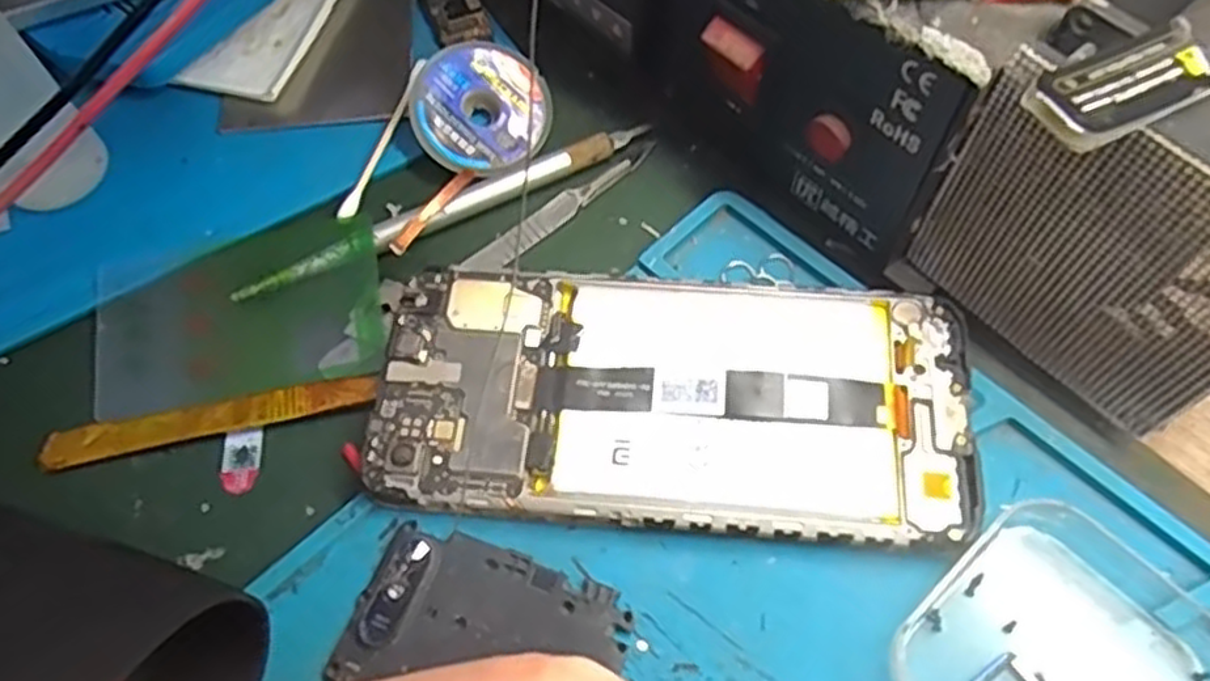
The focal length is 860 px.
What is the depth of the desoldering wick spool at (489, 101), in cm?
28.8
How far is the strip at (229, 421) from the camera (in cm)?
24.7
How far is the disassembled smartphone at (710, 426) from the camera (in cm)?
23.7
